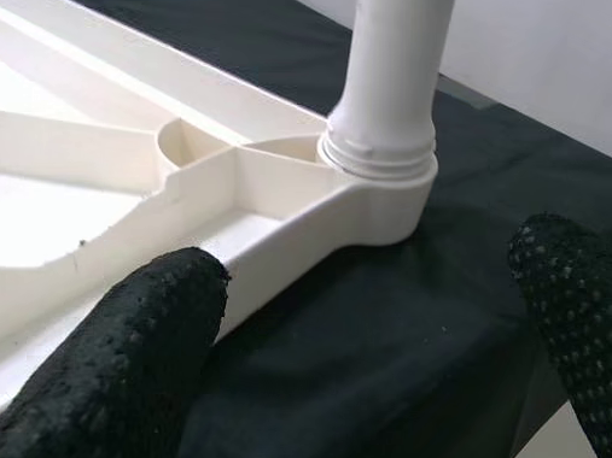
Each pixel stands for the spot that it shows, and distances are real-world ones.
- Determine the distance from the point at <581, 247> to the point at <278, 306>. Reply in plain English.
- Going straight from the point at <581, 247> to the point at <278, 306> covers 119 millimetres.
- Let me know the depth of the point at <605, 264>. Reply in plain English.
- The point at <605, 264> sits 77 millimetres from the camera.
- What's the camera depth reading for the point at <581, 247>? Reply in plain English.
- The point at <581, 247> has a depth from the camera of 85 millimetres.
